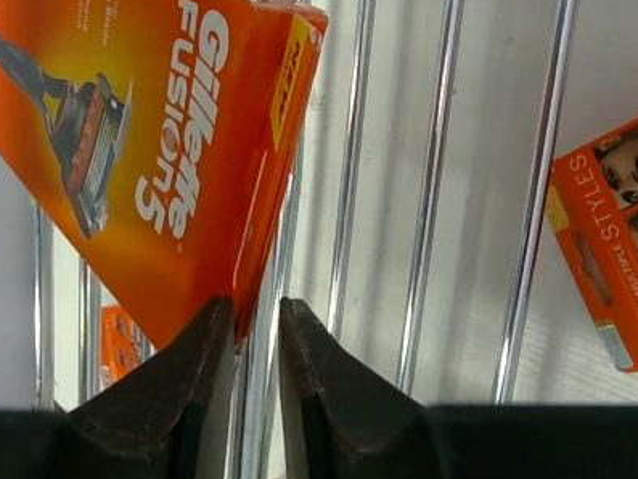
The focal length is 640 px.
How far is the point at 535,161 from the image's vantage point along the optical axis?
29.8 cm

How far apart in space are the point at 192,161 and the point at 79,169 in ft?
0.24

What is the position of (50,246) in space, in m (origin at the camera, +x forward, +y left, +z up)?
(0.315, 0.139, -0.004)

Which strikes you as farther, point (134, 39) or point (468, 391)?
point (468, 391)

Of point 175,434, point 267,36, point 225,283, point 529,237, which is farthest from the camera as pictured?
point 529,237

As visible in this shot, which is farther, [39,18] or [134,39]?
[39,18]

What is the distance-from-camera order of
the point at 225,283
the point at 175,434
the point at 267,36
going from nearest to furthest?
the point at 175,434 < the point at 267,36 < the point at 225,283

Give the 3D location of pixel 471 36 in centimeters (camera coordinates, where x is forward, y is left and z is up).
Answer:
(34.1, -8.1, 10.8)

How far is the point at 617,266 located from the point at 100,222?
0.694 feet

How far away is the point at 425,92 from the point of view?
1.197 ft

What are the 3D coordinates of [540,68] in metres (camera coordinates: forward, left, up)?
(0.317, -0.108, 0.084)

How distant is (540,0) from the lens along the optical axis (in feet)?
1.02

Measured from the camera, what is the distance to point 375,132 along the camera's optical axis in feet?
1.29

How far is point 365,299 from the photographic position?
1.358ft

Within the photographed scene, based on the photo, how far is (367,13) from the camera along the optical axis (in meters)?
0.38

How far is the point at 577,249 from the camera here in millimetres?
306

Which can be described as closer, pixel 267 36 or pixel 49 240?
pixel 267 36

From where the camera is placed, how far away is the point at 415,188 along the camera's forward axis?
0.38 m

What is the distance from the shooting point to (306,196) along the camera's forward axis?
44.3cm

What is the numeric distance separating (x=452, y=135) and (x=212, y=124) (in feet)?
0.77

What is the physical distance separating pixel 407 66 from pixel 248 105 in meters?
0.25

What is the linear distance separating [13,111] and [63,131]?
5.7 cm

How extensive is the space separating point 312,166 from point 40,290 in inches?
7.81
